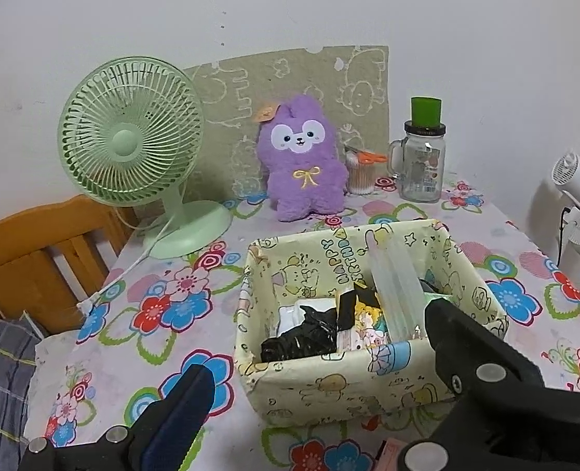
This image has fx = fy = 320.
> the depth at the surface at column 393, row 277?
245 mm
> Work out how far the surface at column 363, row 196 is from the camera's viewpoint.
581 mm
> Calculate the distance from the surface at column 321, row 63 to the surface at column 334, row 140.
157 mm
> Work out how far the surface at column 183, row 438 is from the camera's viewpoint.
81 mm
